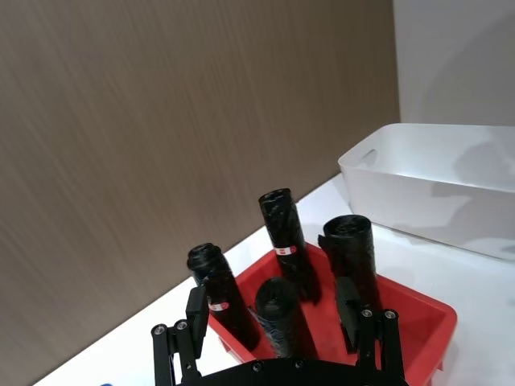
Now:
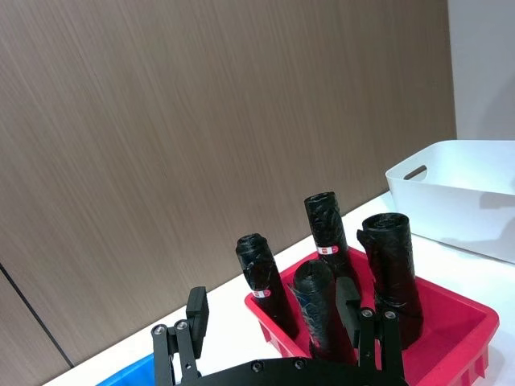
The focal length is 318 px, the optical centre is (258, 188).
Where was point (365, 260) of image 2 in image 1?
[326, 261]
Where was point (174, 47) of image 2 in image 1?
[95, 23]
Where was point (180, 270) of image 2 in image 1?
[125, 279]
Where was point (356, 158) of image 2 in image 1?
[307, 143]
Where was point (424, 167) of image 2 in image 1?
[373, 150]
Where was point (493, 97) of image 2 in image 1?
[434, 78]
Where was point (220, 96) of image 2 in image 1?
[157, 83]
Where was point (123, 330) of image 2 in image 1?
[62, 353]
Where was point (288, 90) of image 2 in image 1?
[234, 73]
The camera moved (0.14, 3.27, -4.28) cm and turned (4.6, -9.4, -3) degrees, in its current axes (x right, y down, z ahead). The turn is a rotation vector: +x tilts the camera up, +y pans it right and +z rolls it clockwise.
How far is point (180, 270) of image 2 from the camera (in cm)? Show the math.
Same point in image 1: (125, 279)
Lens distortion: small
Without the rotation = (125, 279) rotated by (-4.6, 9.4, 3) degrees = (175, 296)
Parallax in y = 296 - 270 = 26 px
Pixels from centre = 296 - 188 = 108 px
Depth = (focal length * move down - pixels from centre * move ahead) / parallax = (318 * 3.27 - 108 * (-4.28)) / 26 = (1039.86 - (-462.24)) / 26 = 1502.1 / 26 = 57.8 cm
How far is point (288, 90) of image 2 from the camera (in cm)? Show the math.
Same point in image 1: (234, 73)
Lens distortion: small
Without the rotation = (234, 73) rotated by (-4.6, 9.4, 3) degrees = (292, 101)
Parallax in y = 101 - 90 = 11 px
Pixels from centre = 101 - 188 = -87 px
Depth = (focal length * move down - pixels from centre * move ahead) / parallax = (318 * 3.27 - (-87) * (-4.28)) / 11 = (1039.86 - 372.36) / 11 = 667.5 / 11 = 60.7 cm
